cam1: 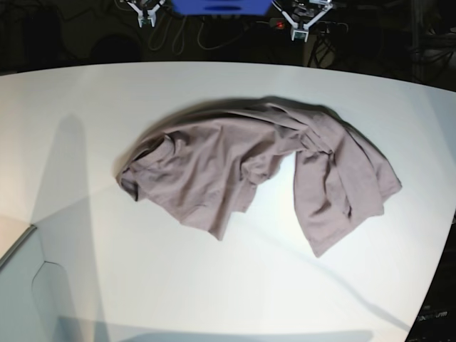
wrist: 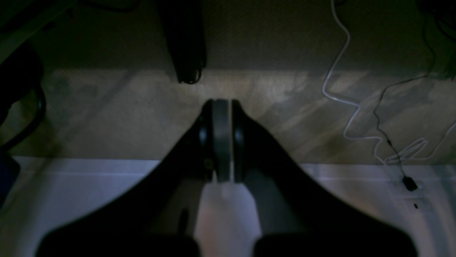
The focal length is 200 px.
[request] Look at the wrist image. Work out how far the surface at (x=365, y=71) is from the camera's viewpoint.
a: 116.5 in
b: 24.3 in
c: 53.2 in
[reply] b
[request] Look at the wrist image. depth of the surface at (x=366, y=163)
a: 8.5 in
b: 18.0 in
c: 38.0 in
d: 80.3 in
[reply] c
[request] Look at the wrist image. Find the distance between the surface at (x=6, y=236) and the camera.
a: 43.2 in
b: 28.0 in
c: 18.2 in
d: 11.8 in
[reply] b
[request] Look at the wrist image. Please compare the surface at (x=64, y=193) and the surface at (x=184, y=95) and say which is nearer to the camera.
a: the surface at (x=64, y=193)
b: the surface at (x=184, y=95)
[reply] b
